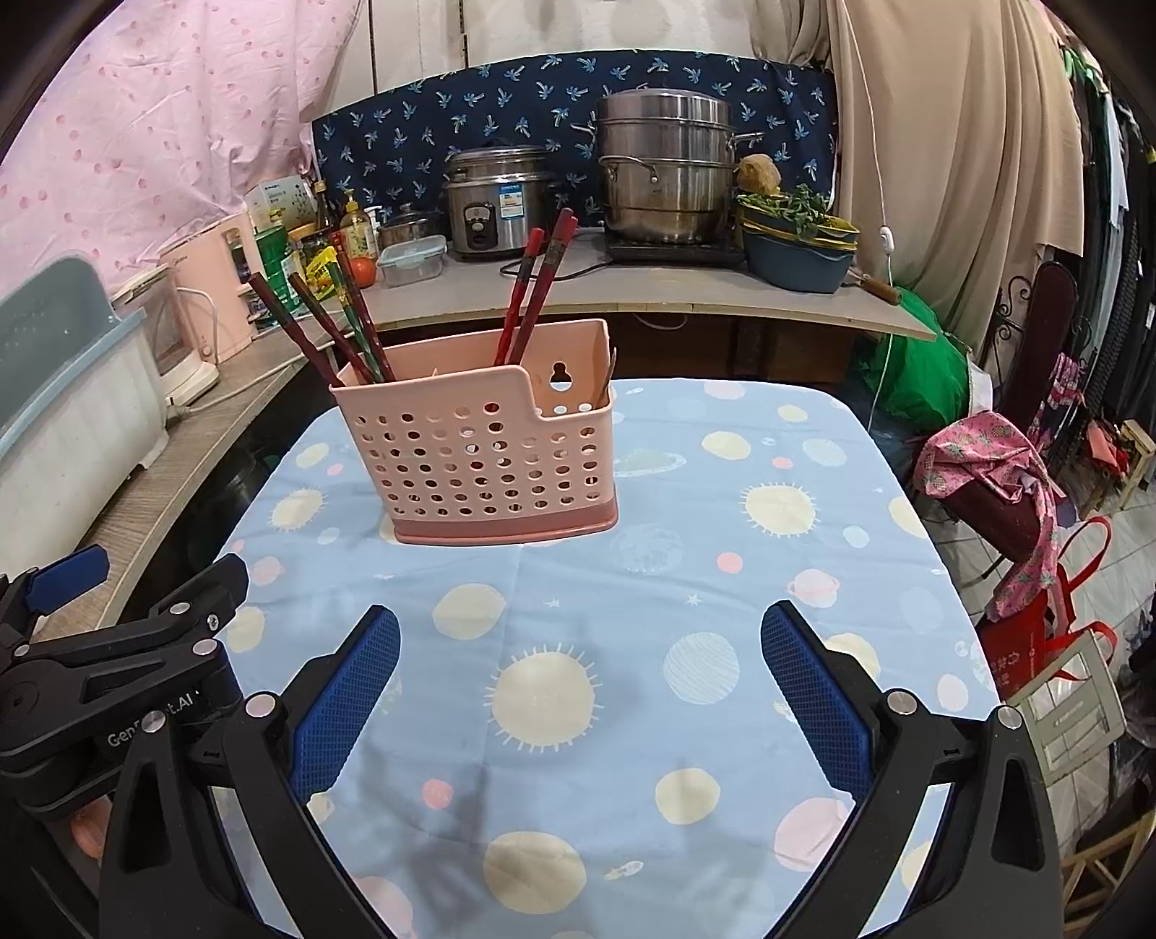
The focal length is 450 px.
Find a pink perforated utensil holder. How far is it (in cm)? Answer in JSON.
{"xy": [471, 451], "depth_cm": 29.1}
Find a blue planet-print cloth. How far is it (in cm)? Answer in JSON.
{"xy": [579, 754], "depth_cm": 22.0}
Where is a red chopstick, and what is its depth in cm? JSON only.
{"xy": [535, 239], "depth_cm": 26.8}
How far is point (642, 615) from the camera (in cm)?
28.6
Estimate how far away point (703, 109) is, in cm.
57.6
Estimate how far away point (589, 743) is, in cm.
22.5
